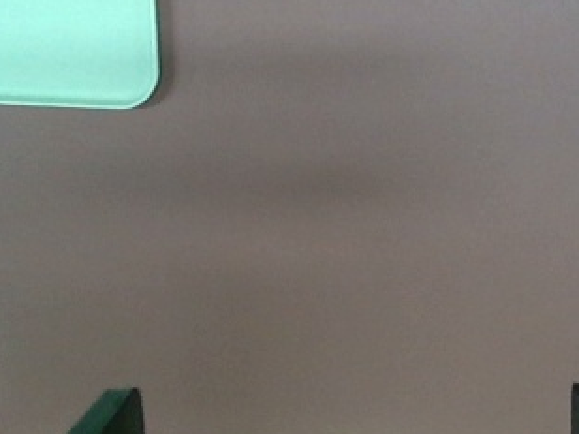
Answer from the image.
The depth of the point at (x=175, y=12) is 62.0 centimetres.
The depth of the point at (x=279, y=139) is 64.0 centimetres.
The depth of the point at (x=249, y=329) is 71.0 centimetres.
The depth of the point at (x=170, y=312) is 72.1 centimetres.
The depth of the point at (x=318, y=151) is 63.6 centimetres.
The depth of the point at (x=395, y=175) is 62.9 centimetres.
